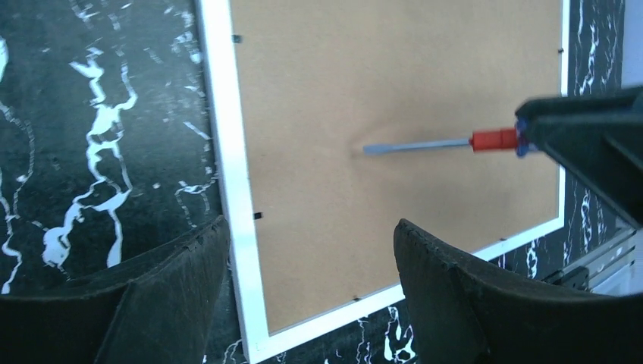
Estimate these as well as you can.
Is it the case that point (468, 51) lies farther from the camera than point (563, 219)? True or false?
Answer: False
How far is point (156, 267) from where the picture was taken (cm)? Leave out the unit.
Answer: 8.7
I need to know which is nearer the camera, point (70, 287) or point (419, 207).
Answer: point (70, 287)
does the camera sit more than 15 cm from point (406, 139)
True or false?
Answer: True
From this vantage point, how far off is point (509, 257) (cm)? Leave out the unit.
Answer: 39.9
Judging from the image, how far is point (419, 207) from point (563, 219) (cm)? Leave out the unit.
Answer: 28.4
